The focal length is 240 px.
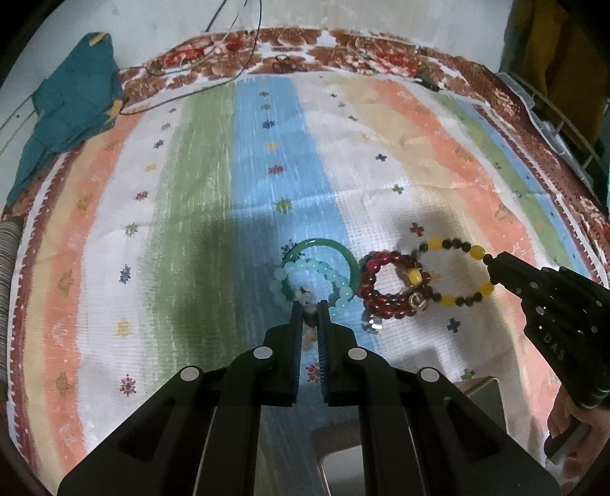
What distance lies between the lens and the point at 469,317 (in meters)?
0.202

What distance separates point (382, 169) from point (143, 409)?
1.065 ft

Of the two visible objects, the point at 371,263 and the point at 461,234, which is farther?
the point at 461,234

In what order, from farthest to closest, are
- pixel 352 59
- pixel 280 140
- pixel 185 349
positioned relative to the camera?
pixel 352 59 > pixel 280 140 > pixel 185 349

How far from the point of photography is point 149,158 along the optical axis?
0.283m

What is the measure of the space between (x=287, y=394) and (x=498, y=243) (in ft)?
1.114

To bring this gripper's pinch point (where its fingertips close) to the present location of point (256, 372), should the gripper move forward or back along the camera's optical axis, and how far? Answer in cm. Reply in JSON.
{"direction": "back", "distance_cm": 6.1}

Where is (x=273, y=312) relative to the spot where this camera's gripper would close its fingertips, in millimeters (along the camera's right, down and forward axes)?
(-31, 18, 70)

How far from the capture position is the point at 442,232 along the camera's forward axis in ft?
0.816

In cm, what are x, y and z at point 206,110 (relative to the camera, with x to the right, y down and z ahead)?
(-19.2, -26.3, 34.8)

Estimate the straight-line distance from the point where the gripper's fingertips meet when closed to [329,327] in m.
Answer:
0.034

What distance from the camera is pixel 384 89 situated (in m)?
0.440

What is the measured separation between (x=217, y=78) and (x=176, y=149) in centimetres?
30.9

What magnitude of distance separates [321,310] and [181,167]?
285 millimetres

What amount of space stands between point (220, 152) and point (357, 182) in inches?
7.62

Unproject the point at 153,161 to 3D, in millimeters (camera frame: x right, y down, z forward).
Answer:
(-238, -138, 280)

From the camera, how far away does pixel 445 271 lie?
22.6 centimetres

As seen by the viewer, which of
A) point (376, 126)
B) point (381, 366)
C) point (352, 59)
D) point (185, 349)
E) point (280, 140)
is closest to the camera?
point (381, 366)

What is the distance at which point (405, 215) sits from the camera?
25.6 cm

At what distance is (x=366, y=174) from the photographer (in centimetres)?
28.2

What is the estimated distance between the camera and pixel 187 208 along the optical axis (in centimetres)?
24.5

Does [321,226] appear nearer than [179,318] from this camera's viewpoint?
No

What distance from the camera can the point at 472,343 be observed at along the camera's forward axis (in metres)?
0.188

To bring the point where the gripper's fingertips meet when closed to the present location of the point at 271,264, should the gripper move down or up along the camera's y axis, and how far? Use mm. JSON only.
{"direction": "up", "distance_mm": 23}

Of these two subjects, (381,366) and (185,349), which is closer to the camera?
(381,366)

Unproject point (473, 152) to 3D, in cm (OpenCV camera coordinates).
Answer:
(33.3, -20.3, 35.8)

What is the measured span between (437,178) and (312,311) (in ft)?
0.938
